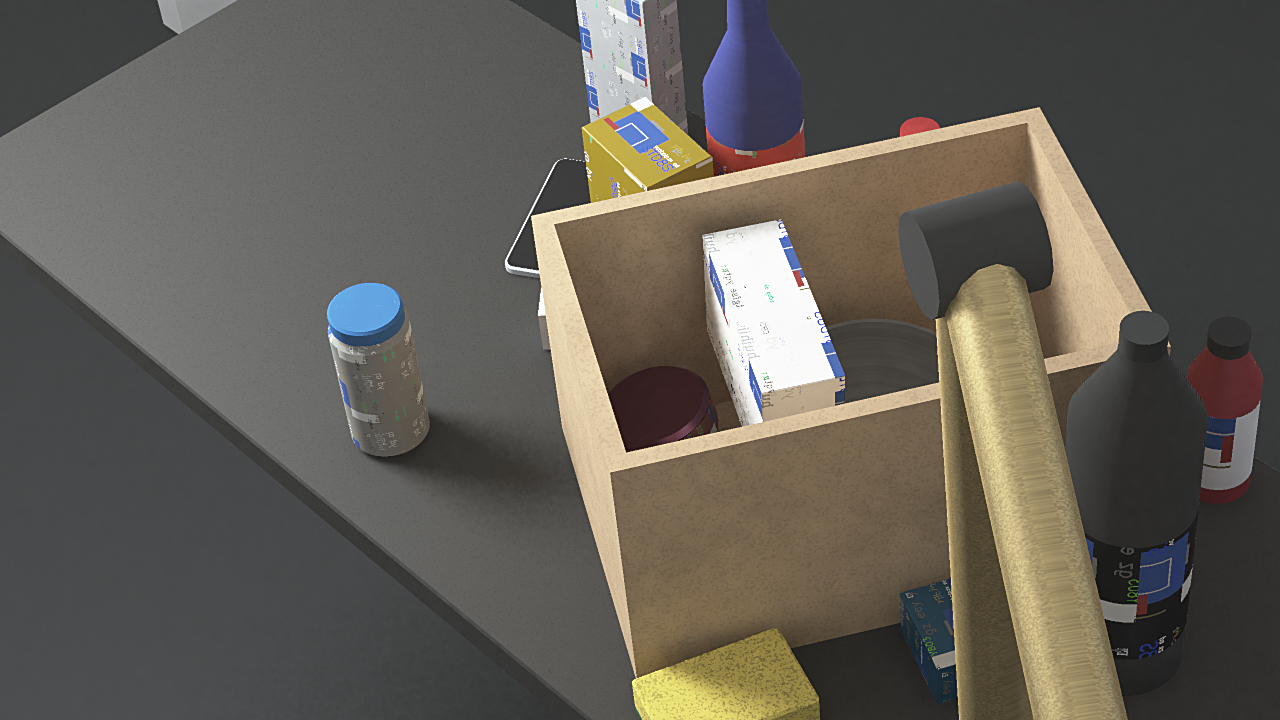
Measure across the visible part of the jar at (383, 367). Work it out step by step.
Actual size ~ 6.0 cm
Opposite edges: (338, 377), (417, 361)
Apparent size = sqrt((417 - 338)**2 + (377 - 361)**2) = 81 px
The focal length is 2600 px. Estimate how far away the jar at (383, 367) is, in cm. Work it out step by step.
Distance from the camera = focal length * actual size / apparent size = 2600 * 6.0 / 81 = 192.6 cm
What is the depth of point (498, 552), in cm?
192.7
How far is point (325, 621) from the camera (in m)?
3.03
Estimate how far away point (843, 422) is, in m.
1.69
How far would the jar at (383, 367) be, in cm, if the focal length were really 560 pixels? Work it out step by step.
Distance from the camera = focal length * actual size / apparent size = 560 * 6.0 / 81 = 41.5 cm
